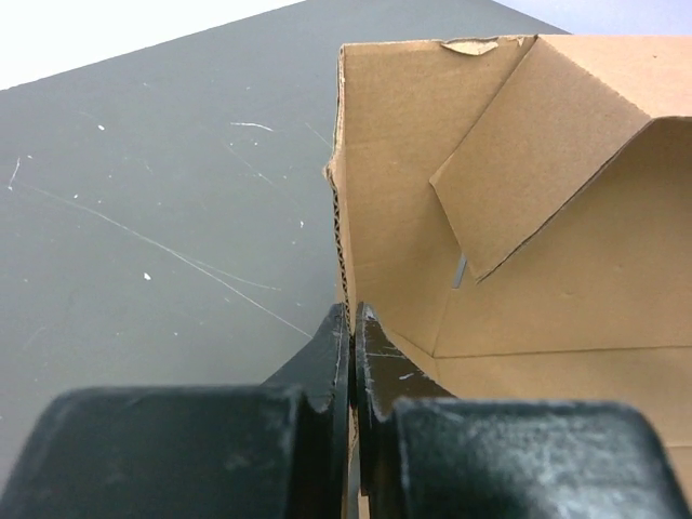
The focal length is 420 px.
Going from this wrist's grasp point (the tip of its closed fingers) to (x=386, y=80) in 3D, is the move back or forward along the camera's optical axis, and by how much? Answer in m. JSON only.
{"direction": "back", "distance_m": 0.019}

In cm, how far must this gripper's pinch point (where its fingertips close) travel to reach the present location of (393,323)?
7.7

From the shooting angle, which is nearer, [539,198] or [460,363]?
[539,198]

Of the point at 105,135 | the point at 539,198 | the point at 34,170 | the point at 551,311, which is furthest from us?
the point at 105,135

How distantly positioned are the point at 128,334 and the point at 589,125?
0.259 metres

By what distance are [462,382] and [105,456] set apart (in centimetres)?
22.9

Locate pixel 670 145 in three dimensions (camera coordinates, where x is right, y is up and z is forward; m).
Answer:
(0.123, 0.044, 0.161)

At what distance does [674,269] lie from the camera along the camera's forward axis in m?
0.211

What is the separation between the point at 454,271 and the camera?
20.1cm

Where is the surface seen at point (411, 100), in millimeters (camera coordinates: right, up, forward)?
(19, 52, 136)

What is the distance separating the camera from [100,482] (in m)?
0.030

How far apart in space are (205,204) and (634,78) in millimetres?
286

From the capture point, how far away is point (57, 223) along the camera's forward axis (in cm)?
30.8

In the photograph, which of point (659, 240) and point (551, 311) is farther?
point (551, 311)

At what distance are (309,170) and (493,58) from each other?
0.786ft

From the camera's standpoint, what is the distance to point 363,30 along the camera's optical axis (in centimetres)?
52.6

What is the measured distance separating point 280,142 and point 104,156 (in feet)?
0.491

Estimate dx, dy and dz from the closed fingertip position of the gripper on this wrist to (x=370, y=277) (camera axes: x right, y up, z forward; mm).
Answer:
(8, 11, 42)

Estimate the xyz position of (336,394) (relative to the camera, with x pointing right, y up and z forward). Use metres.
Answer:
(-0.003, -0.023, 0.074)

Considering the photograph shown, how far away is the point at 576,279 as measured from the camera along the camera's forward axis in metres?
0.213

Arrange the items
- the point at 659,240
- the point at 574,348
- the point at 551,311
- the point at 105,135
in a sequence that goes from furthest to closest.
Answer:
the point at 105,135
the point at 574,348
the point at 551,311
the point at 659,240

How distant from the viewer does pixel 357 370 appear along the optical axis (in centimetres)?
9.1

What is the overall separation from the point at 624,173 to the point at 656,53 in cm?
5.8

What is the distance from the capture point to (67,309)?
264 mm

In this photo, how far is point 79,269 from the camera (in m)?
0.284

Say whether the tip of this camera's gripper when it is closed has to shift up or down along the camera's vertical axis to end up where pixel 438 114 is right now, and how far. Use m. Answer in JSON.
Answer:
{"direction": "up", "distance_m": 0.068}

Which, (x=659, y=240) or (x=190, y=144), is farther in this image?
(x=190, y=144)
